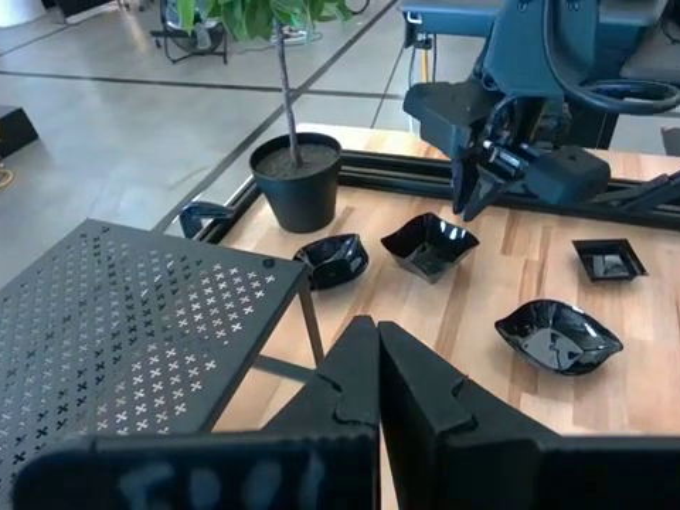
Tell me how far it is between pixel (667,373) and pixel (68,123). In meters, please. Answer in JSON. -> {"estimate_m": 3.545}
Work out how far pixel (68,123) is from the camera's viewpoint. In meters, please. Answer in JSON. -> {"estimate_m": 3.070}
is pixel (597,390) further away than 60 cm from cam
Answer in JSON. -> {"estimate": false}
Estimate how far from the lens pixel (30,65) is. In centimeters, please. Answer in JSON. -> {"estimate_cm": 404.5}
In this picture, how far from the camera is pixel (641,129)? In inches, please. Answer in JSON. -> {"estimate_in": 88.1}
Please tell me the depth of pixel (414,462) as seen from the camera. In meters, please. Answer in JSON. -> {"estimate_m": 0.073}
